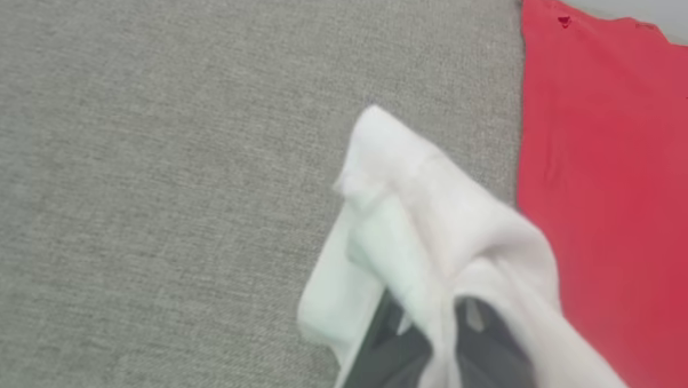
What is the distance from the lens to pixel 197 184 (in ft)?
0.656

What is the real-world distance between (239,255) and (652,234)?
0.159 m

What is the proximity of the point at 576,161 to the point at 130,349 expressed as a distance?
18.2cm

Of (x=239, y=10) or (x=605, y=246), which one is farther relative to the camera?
(x=239, y=10)

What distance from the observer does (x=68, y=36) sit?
0.246 m

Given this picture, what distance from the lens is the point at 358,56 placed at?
0.864 feet

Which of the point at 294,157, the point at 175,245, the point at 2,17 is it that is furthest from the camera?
the point at 2,17

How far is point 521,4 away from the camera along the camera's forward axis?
0.340 m

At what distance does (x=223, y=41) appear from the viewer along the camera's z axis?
25.6 cm

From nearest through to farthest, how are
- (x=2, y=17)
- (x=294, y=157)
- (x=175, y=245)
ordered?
(x=175, y=245), (x=294, y=157), (x=2, y=17)

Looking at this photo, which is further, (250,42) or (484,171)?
(250,42)

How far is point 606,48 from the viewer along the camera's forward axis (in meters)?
0.304

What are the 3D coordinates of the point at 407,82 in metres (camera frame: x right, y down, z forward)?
(0.029, -0.050, 0.254)

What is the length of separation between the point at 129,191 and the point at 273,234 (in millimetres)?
47

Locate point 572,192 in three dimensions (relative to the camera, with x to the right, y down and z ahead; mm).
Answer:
(93, -1, 219)

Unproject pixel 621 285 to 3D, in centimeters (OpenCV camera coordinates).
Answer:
(10.1, 3.4, 19.0)

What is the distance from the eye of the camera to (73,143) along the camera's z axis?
0.207 meters

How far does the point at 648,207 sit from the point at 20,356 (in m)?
0.223

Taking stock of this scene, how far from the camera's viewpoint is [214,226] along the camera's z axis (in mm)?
190

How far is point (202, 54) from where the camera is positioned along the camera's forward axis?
0.247 metres

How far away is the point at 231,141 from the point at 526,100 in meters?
0.134
